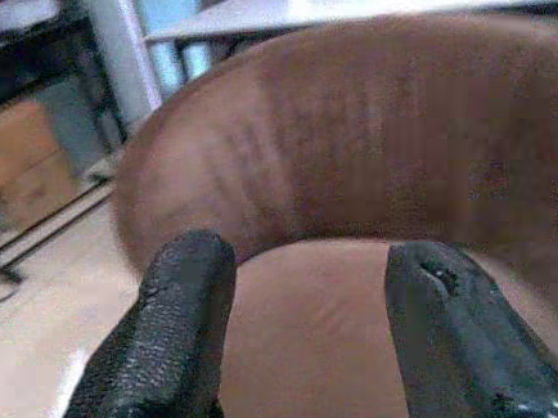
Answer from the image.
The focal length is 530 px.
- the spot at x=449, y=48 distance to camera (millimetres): 841
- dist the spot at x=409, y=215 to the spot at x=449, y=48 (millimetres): 276
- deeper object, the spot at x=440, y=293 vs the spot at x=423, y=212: spot at x=423, y=212
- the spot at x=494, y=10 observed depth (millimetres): 954
